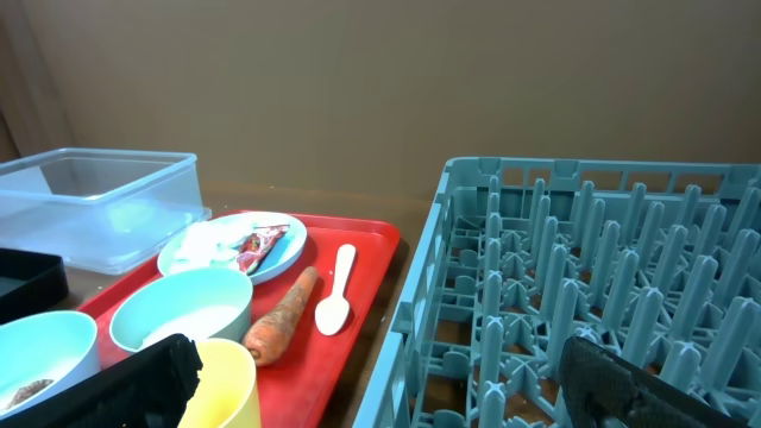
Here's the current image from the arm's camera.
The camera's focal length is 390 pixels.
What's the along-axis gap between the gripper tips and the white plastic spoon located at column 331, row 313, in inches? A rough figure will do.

9 in

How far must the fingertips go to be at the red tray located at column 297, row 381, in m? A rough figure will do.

0.25 m

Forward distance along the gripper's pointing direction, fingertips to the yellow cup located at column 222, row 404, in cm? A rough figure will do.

11 cm

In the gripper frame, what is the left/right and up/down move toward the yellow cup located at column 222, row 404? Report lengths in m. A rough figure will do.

left by 0.10 m, down by 0.15 m

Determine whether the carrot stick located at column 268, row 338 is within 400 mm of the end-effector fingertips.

yes

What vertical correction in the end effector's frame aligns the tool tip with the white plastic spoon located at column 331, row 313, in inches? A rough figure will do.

down by 7 in

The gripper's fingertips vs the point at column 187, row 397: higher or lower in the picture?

higher

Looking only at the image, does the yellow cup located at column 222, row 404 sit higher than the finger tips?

no

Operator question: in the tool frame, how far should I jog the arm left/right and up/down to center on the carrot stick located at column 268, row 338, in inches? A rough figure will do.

left by 4 in, down by 6 in

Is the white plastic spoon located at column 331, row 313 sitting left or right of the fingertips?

left

